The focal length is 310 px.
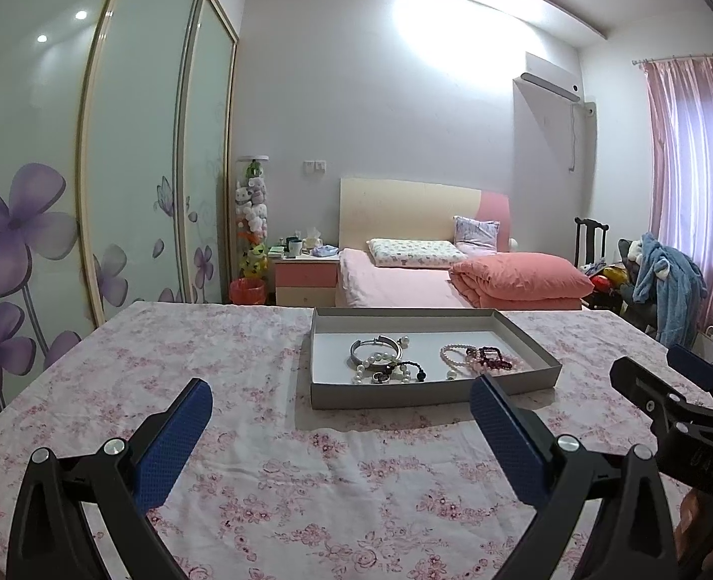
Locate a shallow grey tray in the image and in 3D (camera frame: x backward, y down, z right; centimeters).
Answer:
(422, 395), at (-32.1, 11.5, 7.3)

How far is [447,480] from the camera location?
0.749 feet

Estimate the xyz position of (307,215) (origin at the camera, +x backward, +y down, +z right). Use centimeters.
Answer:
(-237.2, -58.3, -38.4)

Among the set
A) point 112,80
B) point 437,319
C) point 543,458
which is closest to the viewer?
point 543,458

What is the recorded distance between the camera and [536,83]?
6.854ft

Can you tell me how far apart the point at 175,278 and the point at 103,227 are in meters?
0.667

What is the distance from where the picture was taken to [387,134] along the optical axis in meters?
2.253

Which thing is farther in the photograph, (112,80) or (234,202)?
(234,202)

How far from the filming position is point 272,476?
0.732ft

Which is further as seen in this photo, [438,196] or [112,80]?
[438,196]

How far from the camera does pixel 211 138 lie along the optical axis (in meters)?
1.751

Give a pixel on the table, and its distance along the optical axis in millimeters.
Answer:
(91, 366), 312 millimeters

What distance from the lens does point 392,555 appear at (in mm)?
158

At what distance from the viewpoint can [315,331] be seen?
48.7cm

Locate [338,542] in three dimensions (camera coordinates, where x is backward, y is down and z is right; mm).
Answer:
(-168, 181, -10)

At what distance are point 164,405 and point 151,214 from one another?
1231mm

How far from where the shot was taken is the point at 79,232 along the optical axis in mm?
632

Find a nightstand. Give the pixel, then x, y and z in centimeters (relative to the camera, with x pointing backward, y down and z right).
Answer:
(304,278), at (-217.2, -8.4, -36.8)

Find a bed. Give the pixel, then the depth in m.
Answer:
[407,284], 1.755 m

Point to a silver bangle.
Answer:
[375, 346]

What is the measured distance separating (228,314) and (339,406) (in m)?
0.314

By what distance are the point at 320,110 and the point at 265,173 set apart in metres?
0.666
